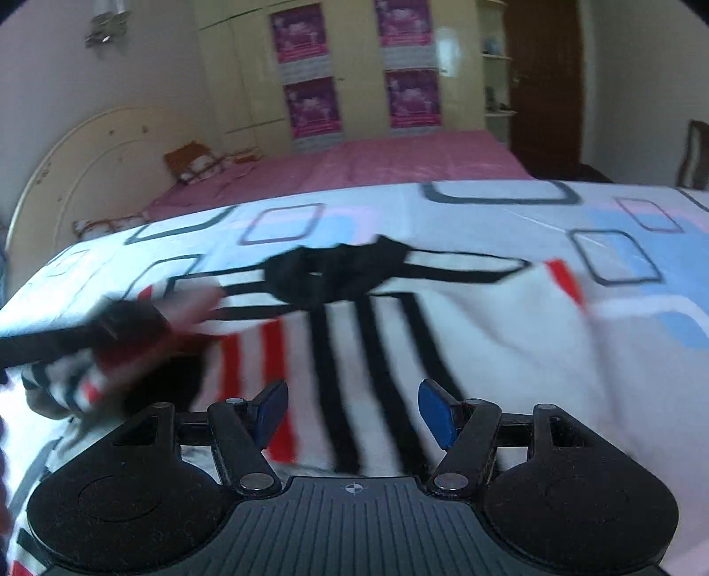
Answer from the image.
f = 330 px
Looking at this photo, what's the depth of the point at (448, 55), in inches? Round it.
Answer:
70 in, roughly.
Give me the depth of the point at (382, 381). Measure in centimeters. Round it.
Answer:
It's 21 cm away.
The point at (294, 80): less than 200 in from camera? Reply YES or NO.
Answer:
YES.
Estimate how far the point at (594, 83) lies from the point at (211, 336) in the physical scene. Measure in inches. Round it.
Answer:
approx 134 in
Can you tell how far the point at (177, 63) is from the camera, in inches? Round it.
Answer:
Depth: 60 in.
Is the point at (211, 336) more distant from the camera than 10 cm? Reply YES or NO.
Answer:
YES.
